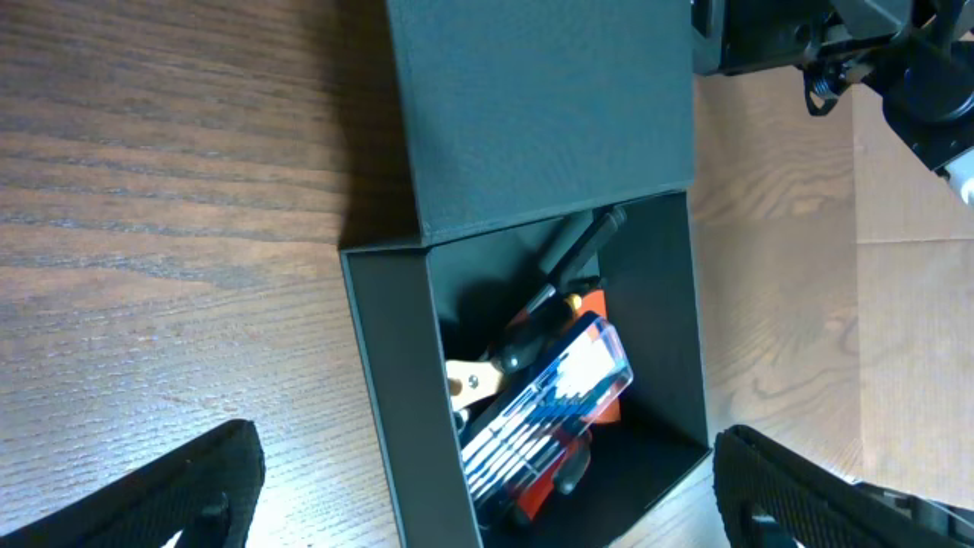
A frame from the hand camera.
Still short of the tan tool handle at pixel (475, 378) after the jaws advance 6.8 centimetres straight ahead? Yes.
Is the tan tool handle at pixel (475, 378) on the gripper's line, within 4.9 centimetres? No.
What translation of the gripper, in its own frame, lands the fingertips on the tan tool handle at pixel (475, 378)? Left 0.8 centimetres / down 9.0 centimetres / forward 13.8 centimetres.
